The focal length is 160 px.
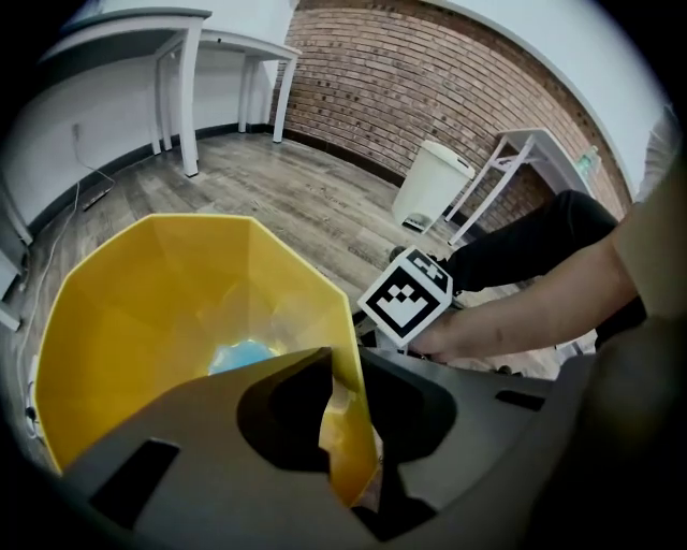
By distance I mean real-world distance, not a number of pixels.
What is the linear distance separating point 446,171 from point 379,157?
0.77 m

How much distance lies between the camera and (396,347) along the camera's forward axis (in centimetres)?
14.7

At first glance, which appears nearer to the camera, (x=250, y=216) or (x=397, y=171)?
(x=250, y=216)

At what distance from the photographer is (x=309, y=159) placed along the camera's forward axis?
1002mm

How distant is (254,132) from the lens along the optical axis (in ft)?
3.87

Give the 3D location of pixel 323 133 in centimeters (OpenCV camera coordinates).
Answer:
(-17.0, -116.4, 112.1)

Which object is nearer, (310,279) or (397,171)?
(310,279)

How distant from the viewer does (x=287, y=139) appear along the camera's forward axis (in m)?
1.24

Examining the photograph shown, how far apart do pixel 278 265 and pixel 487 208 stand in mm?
1504

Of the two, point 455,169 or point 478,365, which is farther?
point 455,169

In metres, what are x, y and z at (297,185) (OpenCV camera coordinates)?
(-0.225, -0.421, 0.723)

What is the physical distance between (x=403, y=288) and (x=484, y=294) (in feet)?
2.88

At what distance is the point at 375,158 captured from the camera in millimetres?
1113

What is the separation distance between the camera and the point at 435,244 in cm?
79.7

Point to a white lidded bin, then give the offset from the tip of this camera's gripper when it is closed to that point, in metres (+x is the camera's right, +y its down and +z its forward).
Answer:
(429, 184), offset (0.361, -0.426, 0.487)

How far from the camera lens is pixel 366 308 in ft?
0.51

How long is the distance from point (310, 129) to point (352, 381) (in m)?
1.69

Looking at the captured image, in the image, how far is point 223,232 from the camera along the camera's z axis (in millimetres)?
114

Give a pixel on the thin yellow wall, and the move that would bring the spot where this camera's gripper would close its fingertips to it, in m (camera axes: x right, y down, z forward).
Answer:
(342,371), offset (-0.008, 0.013, -0.013)
